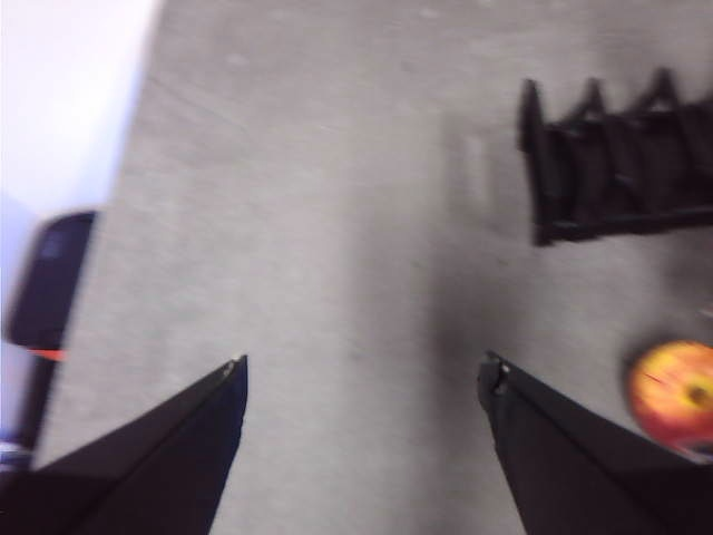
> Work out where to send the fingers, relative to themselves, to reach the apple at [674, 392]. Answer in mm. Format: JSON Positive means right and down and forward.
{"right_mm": 193, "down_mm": 112, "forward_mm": 154}
